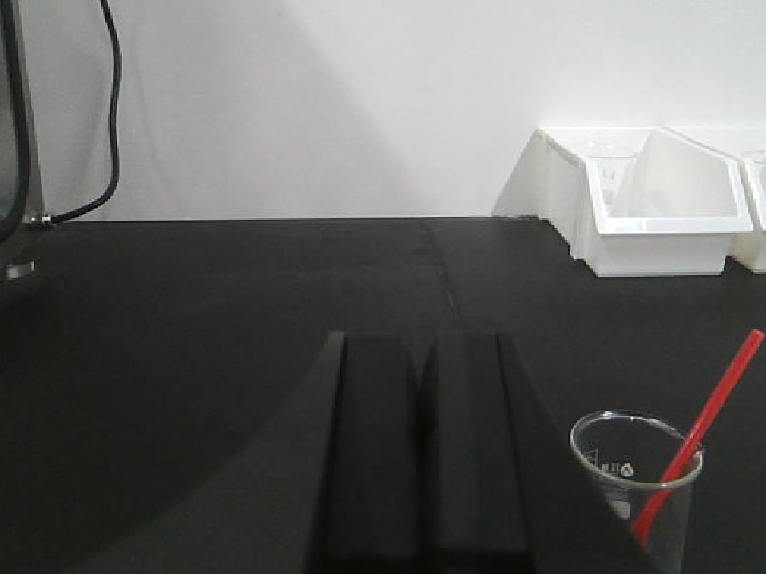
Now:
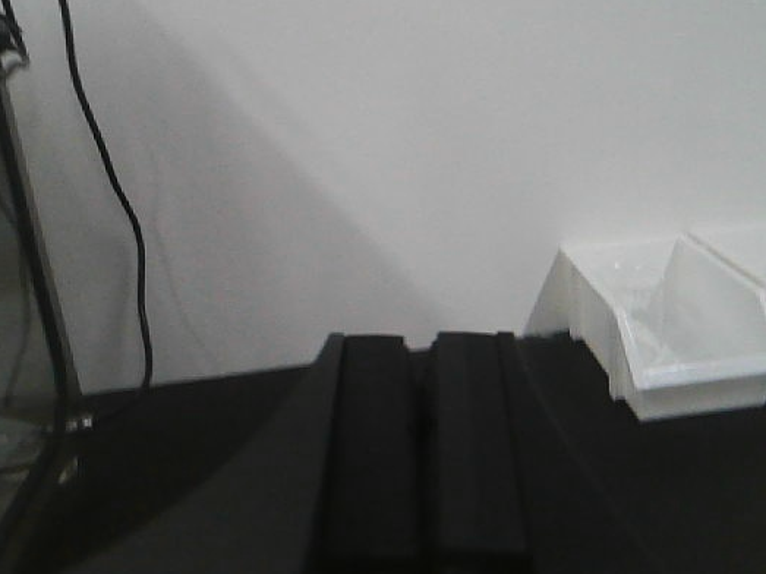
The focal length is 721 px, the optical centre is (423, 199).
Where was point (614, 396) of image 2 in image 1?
[575, 256]
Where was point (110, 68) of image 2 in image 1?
out of view
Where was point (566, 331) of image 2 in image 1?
[533, 215]
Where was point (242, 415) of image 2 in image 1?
[204, 245]
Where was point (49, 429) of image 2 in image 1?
[7, 213]
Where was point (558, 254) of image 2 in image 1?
[534, 134]
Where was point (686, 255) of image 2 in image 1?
[659, 144]
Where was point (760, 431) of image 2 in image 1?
[714, 289]
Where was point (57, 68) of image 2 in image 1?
out of view
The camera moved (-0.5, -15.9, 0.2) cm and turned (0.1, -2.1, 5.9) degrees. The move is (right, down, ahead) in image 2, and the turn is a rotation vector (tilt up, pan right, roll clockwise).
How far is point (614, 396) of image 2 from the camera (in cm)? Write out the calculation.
In image 1: (575, 256)
Lens distortion: small
Without the rotation = (575, 256) rotated by (-0.1, 2.1, -5.9) degrees = (608, 240)
Shift in y = 240 - 396 = -156 px
Pixels from centre = 240 - 199 = 41 px
Depth = (focal length * move down - pixels from centre * move ahead) / shift = (721 * (-15.9) - 41 * 0.2) / (-156) = (-11463.9 - 8.2) / (-156) = -11472.1 / (-156) = 73.5 cm
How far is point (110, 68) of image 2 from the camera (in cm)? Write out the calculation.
In image 1: out of view, so can't triangulate
Estimated depth ≈ 76.2 cm
